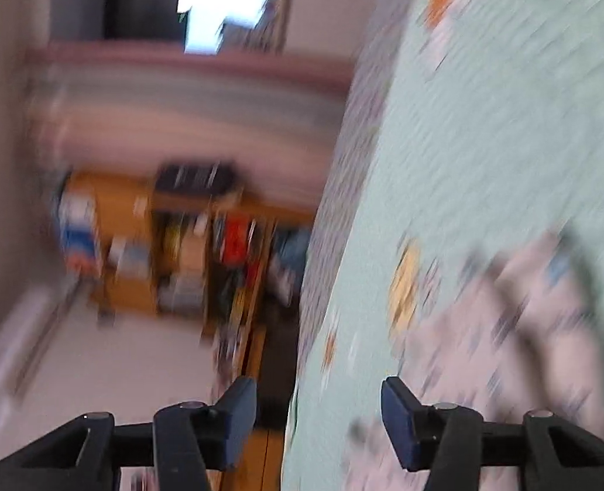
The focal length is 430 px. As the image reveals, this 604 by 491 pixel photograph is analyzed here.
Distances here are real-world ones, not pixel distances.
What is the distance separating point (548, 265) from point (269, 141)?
7.399ft

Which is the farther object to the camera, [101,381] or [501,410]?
[101,381]

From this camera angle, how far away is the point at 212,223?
237.4 centimetres

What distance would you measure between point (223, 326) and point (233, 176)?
902 mm

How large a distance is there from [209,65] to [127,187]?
0.81 meters

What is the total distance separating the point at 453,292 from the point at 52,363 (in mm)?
2854

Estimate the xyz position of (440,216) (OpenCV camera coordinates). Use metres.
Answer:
(0.085, -0.019, 0.260)

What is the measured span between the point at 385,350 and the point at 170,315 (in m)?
2.67

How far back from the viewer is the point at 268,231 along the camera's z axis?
2359 mm

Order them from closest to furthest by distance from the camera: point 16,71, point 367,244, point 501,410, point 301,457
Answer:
point 501,410
point 367,244
point 301,457
point 16,71

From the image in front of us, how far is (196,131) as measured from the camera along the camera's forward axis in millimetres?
2322

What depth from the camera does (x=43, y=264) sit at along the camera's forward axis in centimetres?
292.0

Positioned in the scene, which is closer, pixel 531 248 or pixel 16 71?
pixel 531 248

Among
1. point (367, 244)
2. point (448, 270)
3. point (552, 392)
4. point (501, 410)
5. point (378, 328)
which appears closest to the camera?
point (552, 392)

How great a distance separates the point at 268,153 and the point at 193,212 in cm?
53.1

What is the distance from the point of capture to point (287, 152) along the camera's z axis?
231.7cm

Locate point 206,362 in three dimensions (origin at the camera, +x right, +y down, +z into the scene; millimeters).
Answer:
(-606, 727, 2634)

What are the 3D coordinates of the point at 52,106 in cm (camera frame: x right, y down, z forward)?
(-154.8, -89.3, 230.8)

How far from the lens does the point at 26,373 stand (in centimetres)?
226.6

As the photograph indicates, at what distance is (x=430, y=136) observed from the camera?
31.3cm

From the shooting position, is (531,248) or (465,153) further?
(465,153)

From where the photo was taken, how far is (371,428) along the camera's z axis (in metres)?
0.30

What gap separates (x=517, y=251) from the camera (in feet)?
0.51
